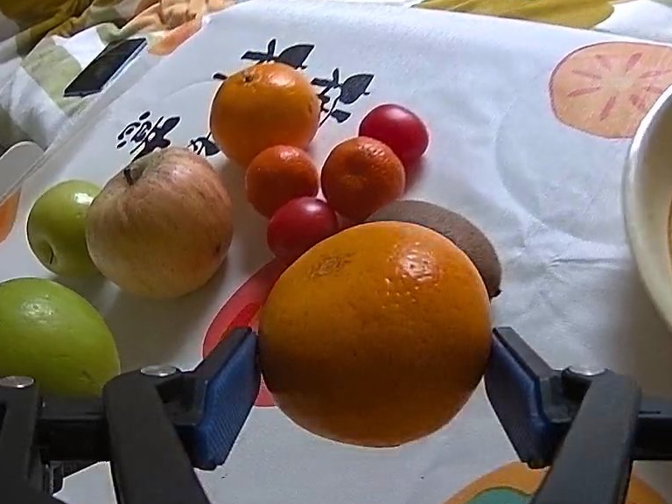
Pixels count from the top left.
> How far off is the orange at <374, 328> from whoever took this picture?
roughly 11.7 cm
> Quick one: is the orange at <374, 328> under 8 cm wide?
yes
